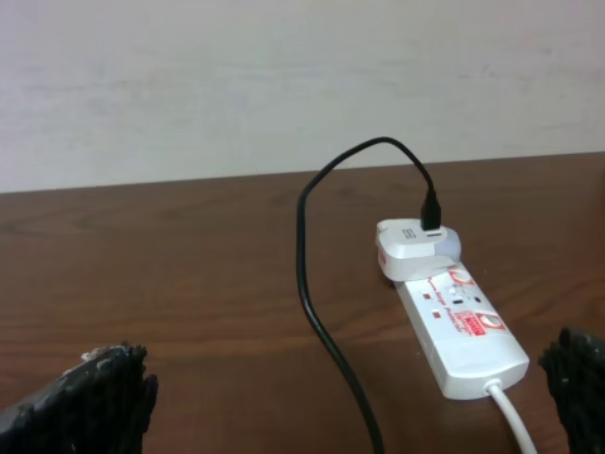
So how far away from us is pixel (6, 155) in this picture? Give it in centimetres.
57.3 centimetres
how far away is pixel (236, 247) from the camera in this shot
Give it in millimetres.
438 millimetres
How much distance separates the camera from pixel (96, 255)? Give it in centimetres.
43.7 centimetres
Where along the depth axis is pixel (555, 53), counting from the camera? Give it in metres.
0.554 metres
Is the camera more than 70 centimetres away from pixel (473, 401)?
No
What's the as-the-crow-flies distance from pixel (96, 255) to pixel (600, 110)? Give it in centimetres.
72.9 centimetres
